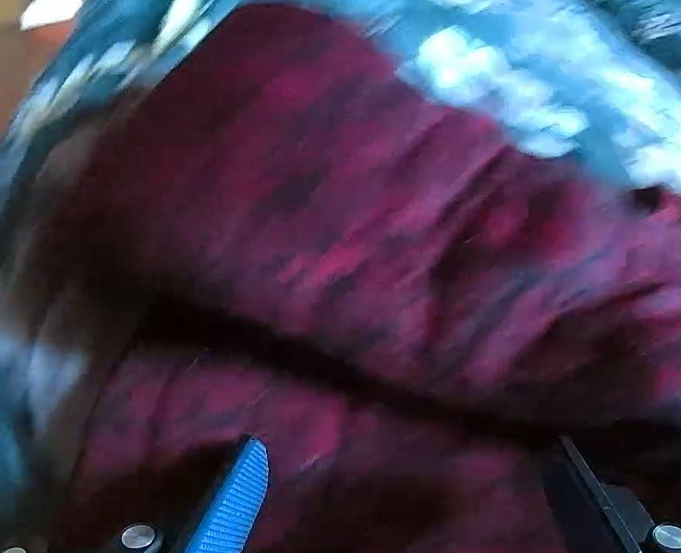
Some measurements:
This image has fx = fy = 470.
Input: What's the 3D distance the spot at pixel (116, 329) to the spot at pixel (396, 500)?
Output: Roughly 116 mm.
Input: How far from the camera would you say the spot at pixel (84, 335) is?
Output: Roughly 157 mm.
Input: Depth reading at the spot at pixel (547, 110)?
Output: Roughly 394 mm.
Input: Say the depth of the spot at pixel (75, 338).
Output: Roughly 156 mm.
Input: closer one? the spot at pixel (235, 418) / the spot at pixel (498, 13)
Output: The spot at pixel (235, 418).
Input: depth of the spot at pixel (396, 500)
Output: Roughly 118 mm.
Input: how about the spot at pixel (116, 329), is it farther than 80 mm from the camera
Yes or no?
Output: Yes.
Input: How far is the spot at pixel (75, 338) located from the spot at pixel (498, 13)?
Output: Roughly 614 mm.
